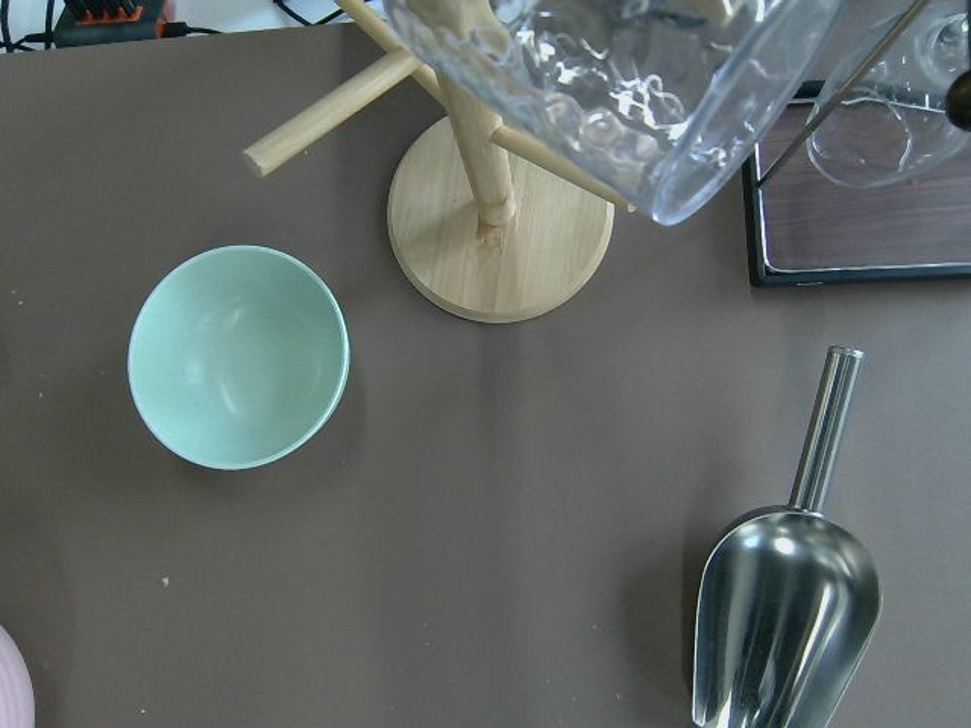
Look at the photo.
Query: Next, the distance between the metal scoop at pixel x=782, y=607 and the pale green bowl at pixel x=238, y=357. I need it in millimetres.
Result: About 369mm apart.
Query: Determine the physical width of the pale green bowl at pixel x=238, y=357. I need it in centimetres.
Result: That'd be about 13.5cm.
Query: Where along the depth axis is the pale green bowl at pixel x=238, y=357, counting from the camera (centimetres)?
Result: About 46.1cm from the camera.
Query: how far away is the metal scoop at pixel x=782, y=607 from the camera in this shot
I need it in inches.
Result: Around 16.0in.
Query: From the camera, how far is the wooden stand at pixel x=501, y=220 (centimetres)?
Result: It's about 45.2cm away.
